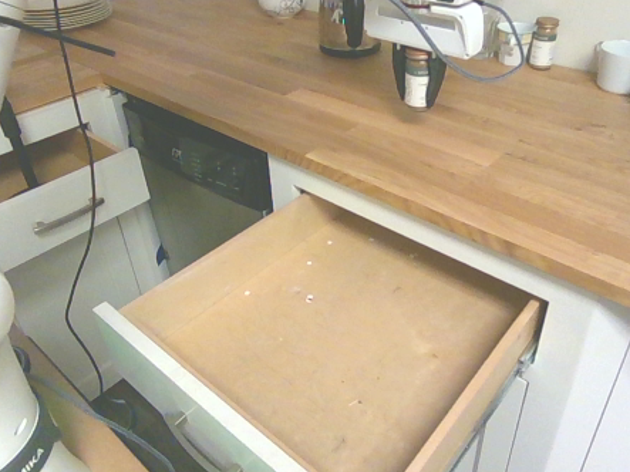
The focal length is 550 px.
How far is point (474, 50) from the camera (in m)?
0.791
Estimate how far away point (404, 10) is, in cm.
83.7
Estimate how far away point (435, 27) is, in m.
0.811
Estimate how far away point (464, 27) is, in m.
0.775
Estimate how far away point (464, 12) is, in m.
0.763
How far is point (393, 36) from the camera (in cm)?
86.9
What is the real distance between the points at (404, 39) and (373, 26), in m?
0.062
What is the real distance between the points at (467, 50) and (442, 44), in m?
0.041
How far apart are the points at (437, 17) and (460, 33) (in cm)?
4.3
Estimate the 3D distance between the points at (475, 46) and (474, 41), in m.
0.008
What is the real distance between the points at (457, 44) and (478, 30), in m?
0.035
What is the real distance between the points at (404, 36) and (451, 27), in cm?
8.5
